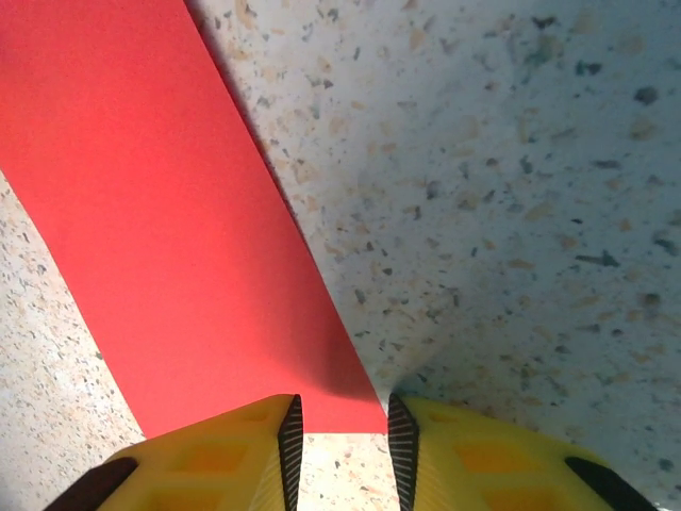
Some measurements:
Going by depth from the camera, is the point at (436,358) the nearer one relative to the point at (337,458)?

yes

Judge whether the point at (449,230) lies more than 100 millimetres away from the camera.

no

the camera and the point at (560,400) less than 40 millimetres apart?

no

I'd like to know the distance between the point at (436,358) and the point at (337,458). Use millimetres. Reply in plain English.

The point at (436,358) and the point at (337,458) sit about 46 millimetres from each other.

